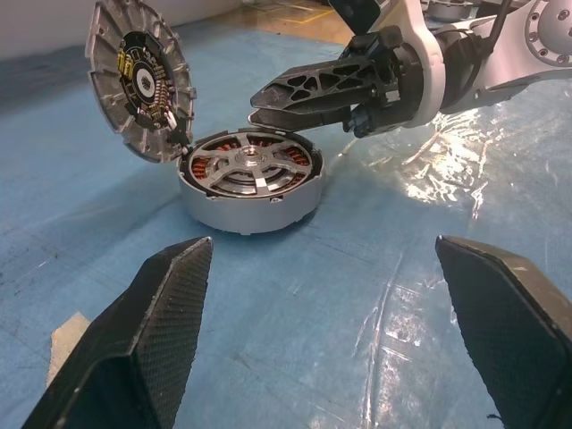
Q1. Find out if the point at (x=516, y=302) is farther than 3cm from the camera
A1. Yes

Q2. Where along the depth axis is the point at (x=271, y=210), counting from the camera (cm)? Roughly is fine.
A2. 20cm

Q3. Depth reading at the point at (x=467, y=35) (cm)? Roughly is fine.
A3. 21cm

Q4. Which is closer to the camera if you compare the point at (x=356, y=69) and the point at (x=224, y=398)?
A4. The point at (x=224, y=398)

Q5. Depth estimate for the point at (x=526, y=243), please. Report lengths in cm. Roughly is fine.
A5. 21cm

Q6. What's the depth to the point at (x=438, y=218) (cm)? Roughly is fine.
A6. 23cm

